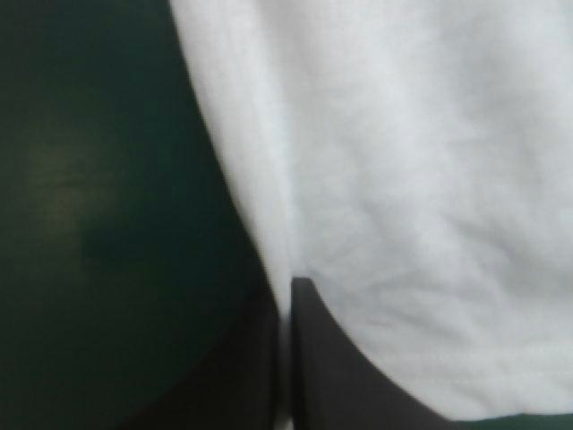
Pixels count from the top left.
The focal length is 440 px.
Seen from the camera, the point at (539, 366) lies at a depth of 12 cm.
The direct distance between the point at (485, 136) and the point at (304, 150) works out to 4 cm.
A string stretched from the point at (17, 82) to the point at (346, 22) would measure 7 cm.
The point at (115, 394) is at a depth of 12 cm.
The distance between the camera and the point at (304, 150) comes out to 10 cm.
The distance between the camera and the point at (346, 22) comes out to 10 cm.
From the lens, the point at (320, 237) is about 11 cm away.
